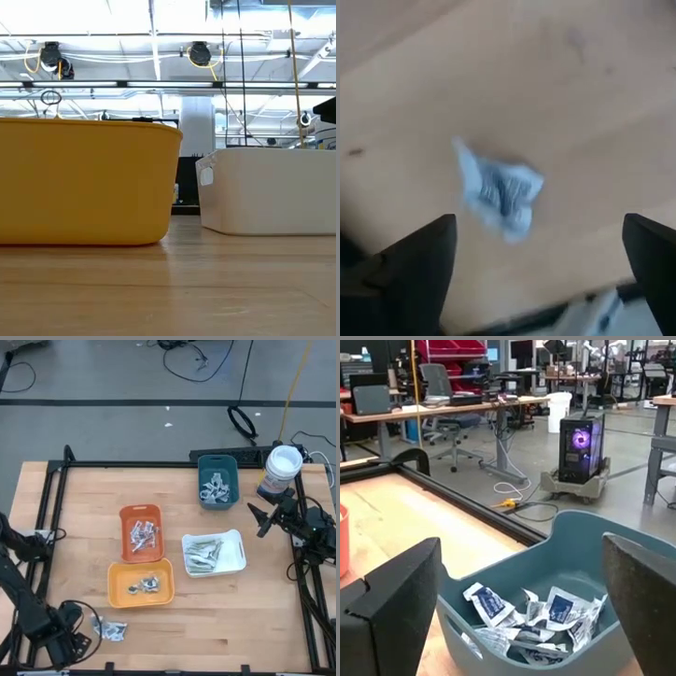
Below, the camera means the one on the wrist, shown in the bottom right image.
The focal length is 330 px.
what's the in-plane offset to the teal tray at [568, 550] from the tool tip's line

Just 8.4 centimeters to the right and 14.1 centimeters down.

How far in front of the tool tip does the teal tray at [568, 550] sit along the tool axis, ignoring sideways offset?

23.9 centimeters.

